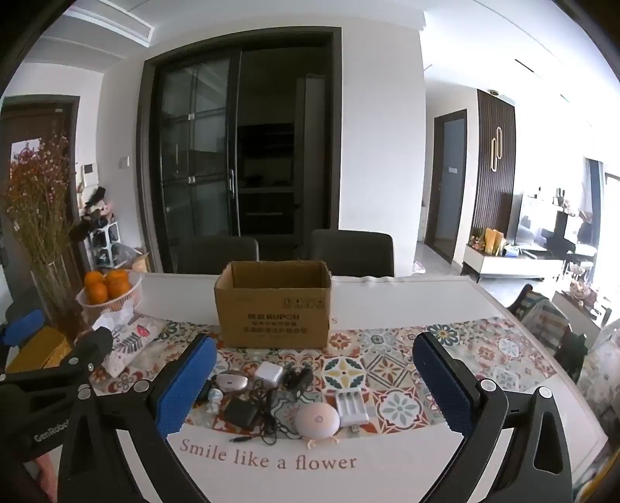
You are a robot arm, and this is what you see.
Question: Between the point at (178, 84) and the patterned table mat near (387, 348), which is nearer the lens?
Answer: patterned table mat near (387, 348)

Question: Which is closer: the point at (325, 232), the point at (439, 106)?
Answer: point at (325, 232)

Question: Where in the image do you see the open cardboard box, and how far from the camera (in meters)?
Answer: (273, 305), 0.45 m

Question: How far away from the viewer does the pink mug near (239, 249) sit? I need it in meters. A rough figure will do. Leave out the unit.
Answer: not found

